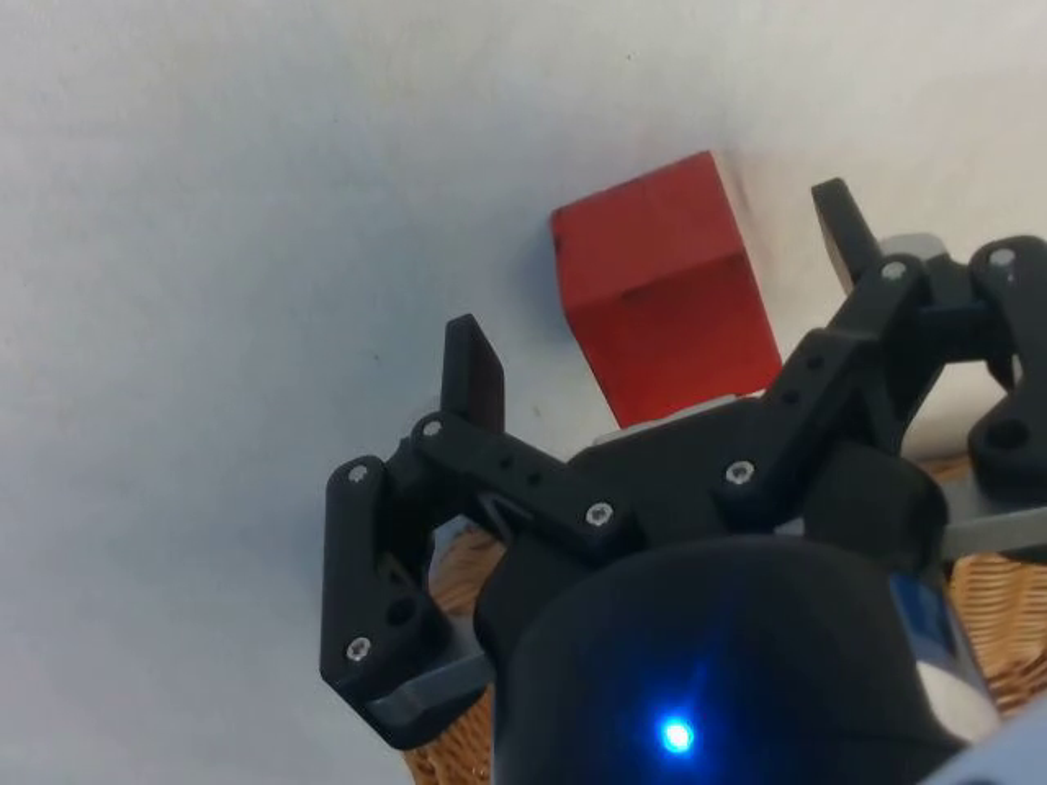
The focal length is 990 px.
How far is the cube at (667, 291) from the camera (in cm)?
24.4
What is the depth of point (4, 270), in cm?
29.5
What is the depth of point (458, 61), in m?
0.260
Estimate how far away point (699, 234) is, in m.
0.253
